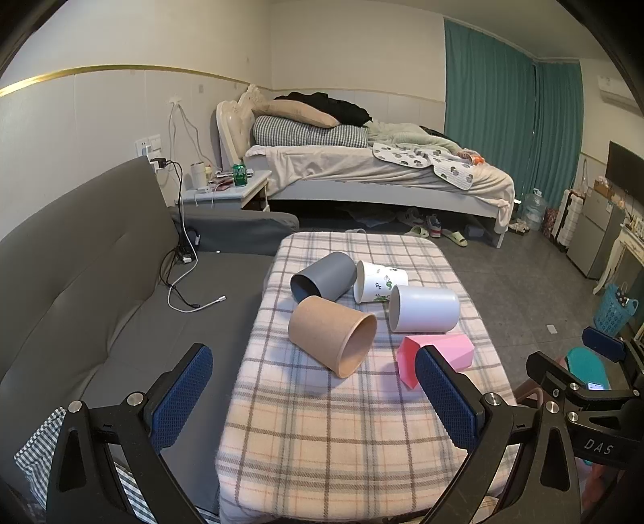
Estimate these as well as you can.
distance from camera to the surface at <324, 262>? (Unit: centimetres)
Roughly 40.5 cm.
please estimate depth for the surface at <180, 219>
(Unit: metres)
That's 0.891 m.
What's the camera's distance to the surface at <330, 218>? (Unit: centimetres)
Depth: 188.8 cm.
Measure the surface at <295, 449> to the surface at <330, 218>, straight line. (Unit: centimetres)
Somewhere around 178.8 cm.
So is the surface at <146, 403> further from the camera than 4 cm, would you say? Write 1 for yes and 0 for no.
1
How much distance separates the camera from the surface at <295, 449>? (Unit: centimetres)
The surface at <295, 449> sits about 22.4 cm away.
